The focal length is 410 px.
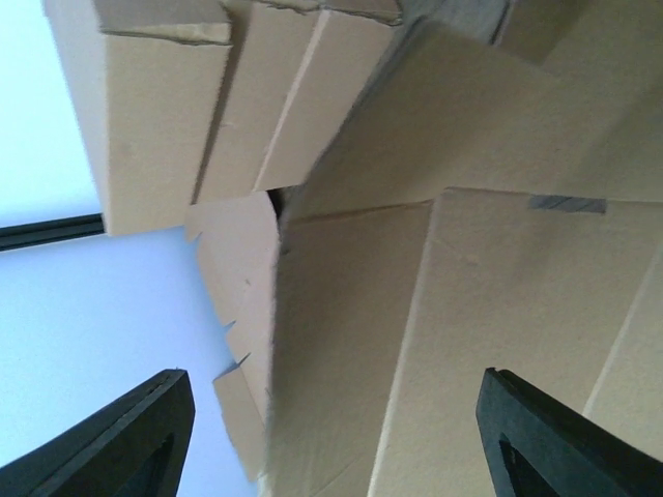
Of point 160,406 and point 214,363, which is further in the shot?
point 214,363

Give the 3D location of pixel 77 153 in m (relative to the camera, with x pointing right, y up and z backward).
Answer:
(-0.379, 0.142, -0.601)

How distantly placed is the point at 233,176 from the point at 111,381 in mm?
493

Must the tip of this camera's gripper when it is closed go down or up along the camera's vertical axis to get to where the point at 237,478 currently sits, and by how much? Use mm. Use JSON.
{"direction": "down", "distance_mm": 341}

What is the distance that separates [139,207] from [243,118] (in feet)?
0.347

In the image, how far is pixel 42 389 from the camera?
0.606 meters

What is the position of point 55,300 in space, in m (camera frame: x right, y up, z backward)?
(-0.459, -0.088, -0.669)

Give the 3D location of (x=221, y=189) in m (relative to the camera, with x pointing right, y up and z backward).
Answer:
(-0.093, 0.050, -0.348)

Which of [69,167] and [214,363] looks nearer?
[69,167]

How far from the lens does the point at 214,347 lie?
2.428 feet

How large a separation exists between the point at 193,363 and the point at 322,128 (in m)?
0.535

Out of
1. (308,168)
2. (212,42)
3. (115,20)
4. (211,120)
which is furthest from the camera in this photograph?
(308,168)

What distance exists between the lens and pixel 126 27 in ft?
0.598

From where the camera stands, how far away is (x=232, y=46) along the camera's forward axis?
0.753 feet

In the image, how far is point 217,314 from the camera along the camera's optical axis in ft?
2.414

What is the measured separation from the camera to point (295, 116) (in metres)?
0.310

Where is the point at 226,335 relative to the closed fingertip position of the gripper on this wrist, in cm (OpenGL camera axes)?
(-18.5, -12.1, -62.3)

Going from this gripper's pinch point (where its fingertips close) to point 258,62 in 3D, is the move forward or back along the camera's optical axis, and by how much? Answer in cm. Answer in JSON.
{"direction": "forward", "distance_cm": 15.5}

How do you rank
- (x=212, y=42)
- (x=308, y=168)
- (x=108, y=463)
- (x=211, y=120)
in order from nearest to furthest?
(x=108, y=463) → (x=212, y=42) → (x=211, y=120) → (x=308, y=168)

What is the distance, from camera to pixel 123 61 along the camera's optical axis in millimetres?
191

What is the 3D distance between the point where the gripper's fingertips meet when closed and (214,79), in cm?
19.8

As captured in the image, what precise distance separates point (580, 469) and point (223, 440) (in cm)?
71.2

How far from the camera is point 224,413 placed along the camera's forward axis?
684 millimetres

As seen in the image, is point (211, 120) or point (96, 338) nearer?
point (211, 120)

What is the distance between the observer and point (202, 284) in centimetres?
78.9

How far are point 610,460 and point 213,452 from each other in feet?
2.339

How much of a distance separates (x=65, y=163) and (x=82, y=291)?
223 millimetres
